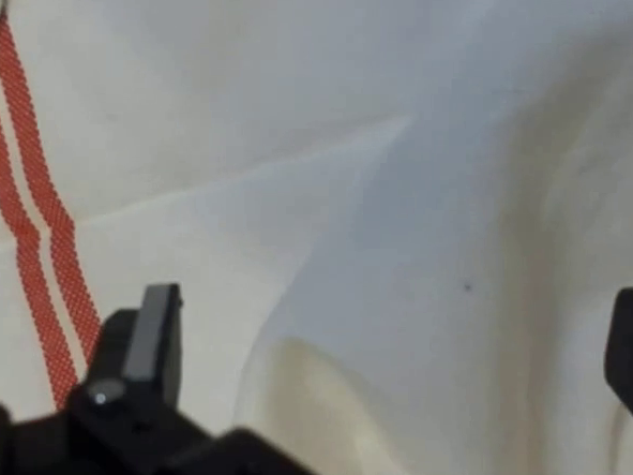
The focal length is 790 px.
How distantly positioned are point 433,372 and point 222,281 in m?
0.073

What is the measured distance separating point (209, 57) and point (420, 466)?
0.136m

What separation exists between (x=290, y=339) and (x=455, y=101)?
0.275 feet

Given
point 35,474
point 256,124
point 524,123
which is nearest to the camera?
point 35,474

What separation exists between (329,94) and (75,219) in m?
0.096

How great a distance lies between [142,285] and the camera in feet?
0.853

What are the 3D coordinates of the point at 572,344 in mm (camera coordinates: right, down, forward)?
(71, 30, 228)

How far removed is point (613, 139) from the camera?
0.210 metres

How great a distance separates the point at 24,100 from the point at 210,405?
12.0 centimetres

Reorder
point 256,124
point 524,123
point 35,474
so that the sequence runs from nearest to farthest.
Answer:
1. point 35,474
2. point 524,123
3. point 256,124

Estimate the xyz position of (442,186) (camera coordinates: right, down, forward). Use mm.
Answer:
(34, -14, 218)

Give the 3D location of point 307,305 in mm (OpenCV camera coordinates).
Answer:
(-3, 20, 234)

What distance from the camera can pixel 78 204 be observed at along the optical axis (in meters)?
0.257

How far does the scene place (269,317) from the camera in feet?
0.797

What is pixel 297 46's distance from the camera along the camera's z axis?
227 mm

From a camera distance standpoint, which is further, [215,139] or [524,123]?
[215,139]

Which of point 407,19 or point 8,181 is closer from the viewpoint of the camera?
point 407,19

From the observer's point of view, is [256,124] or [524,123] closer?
[524,123]

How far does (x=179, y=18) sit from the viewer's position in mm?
232

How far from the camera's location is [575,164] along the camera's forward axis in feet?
0.697

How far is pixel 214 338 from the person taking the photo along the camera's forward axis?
0.259m

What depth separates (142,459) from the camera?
100 mm

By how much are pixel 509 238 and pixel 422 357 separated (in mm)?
41
